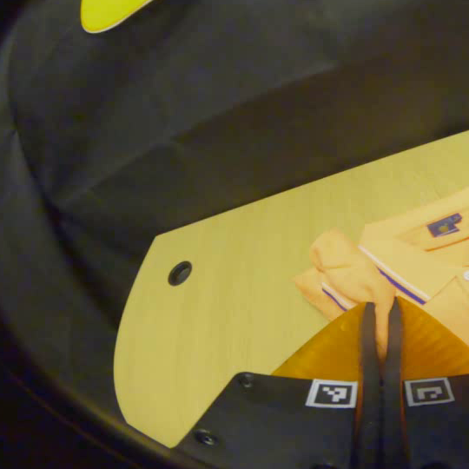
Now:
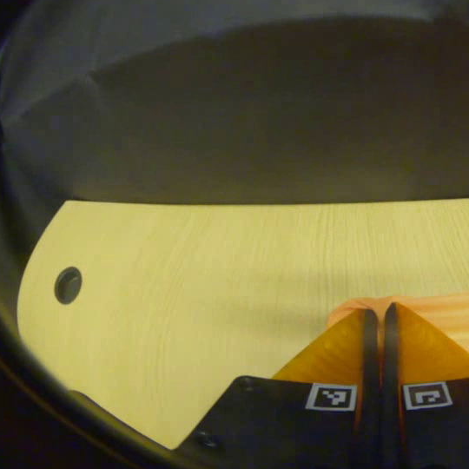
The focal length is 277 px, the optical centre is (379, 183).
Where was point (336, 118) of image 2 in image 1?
[303, 119]
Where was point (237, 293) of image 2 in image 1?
[280, 222]
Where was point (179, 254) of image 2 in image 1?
[243, 219]
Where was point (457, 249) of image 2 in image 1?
[397, 169]
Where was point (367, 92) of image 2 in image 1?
[312, 101]
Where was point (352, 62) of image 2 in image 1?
[298, 90]
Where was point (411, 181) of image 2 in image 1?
[359, 140]
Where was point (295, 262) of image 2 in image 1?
[308, 199]
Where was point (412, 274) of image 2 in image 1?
[371, 187]
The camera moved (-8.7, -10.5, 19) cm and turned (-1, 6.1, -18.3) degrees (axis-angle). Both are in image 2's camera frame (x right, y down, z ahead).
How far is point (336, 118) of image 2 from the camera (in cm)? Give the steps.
Same point in image 1: (303, 119)
Lens distortion: too large to triangulate
Depth: about 22.2 cm
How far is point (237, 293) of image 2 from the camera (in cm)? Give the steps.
Same point in image 1: (280, 222)
Lens distortion: too large to triangulate
Depth: about 20.0 cm
